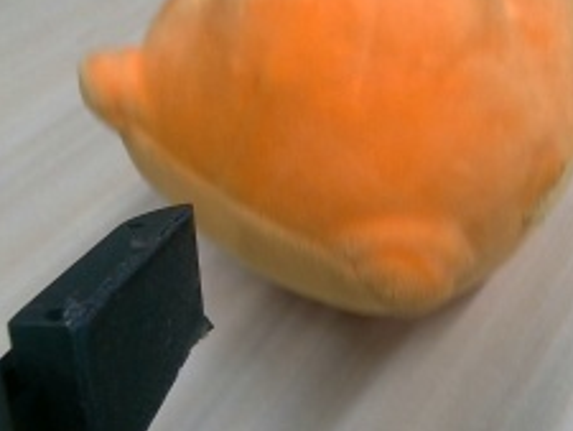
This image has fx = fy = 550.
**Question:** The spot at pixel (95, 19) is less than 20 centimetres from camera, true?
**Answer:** no

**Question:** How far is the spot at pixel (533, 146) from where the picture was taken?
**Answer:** 12.2 centimetres

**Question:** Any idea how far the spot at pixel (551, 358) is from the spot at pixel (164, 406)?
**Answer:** 11.8 centimetres

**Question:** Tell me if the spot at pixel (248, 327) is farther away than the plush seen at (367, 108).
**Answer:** yes

